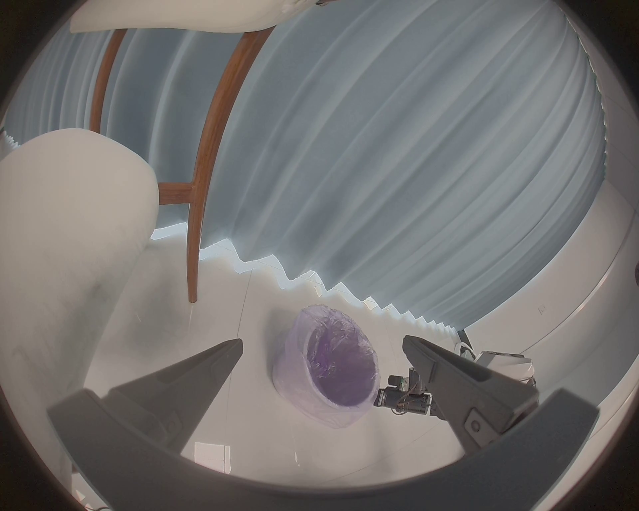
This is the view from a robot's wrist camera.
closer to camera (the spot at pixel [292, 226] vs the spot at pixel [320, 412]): The spot at pixel [320, 412]
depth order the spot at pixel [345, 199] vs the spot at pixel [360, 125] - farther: The spot at pixel [345, 199]
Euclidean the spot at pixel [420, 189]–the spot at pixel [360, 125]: 11 inches
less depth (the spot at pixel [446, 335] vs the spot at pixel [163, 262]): The spot at pixel [163, 262]
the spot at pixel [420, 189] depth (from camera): 20 inches
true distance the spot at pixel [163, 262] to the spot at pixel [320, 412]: 26 inches
